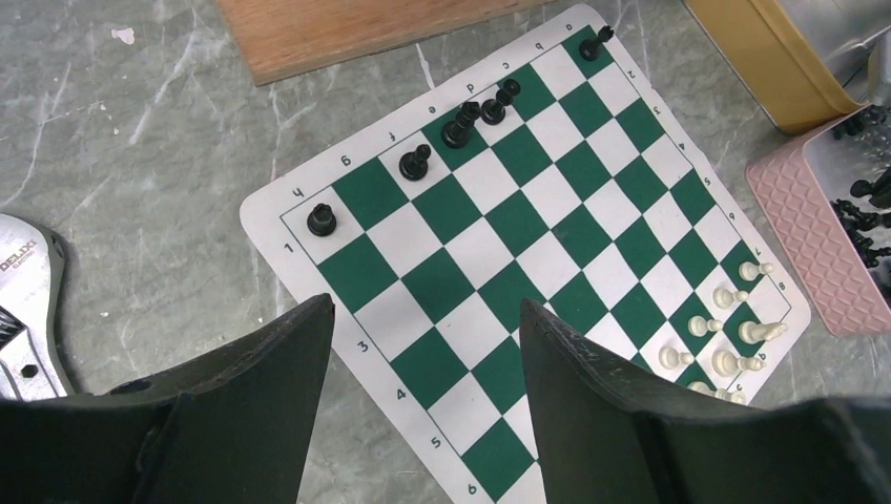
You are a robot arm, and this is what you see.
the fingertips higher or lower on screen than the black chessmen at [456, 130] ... lower
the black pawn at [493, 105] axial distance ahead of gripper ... 20.3 cm
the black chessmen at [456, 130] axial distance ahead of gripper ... 18.0 cm
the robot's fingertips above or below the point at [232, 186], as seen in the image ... below
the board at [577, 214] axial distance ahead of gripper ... 15.7 cm
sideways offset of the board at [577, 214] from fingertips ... 10.4 cm to the right
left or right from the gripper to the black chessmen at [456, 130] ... right
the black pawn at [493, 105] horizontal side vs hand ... right
